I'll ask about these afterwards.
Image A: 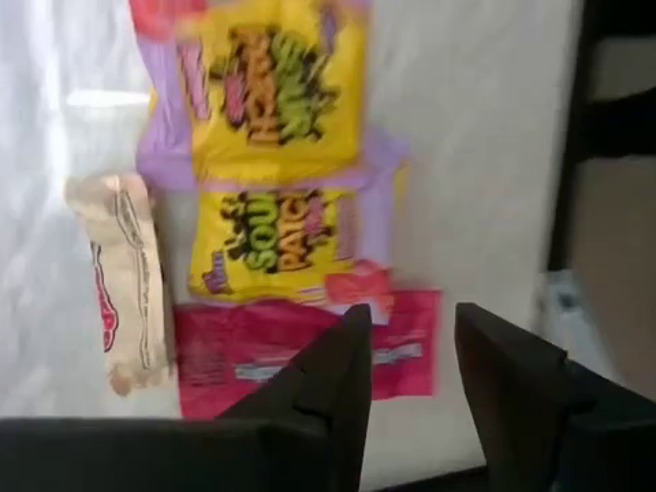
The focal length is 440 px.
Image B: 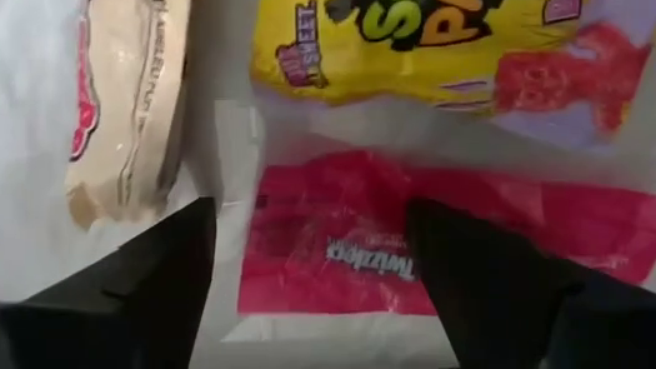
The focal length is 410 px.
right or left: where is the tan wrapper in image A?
left

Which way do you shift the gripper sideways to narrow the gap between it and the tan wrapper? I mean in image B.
left

